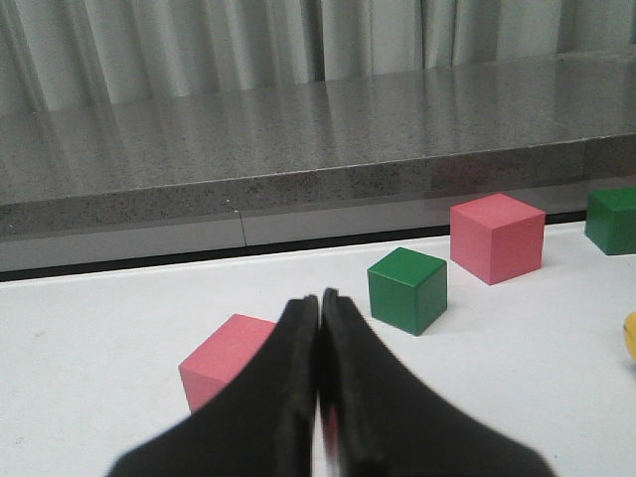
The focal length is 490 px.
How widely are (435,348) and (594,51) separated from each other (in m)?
0.940

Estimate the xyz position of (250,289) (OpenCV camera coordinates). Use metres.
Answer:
(-0.070, 0.075, 0.500)

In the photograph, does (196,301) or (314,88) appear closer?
(196,301)

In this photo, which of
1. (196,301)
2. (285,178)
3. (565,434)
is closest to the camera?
(565,434)

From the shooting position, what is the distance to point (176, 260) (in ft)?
1.896

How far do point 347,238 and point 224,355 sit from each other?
0.276 metres

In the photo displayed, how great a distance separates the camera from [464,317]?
0.419 metres

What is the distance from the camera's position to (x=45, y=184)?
583mm

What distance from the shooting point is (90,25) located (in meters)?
1.052

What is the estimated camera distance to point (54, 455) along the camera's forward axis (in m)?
0.337

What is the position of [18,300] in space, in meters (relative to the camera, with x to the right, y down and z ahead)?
(-0.325, 0.091, 0.531)

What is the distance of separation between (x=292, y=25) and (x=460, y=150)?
68.1cm

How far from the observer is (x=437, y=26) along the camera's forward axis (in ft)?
3.478

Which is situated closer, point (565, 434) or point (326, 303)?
point (326, 303)

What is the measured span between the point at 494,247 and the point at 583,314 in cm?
8.7

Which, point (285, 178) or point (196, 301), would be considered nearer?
point (196, 301)

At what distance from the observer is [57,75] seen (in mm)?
1101

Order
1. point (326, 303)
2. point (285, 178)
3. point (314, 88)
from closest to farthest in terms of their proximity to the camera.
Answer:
1. point (326, 303)
2. point (285, 178)
3. point (314, 88)

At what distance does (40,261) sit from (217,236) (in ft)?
0.675

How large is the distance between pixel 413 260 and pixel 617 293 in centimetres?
17.9

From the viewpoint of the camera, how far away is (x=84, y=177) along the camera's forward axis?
0.590 m

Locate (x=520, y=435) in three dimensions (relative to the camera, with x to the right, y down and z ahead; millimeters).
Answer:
(127, 138, 310)

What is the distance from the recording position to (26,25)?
41.10 inches
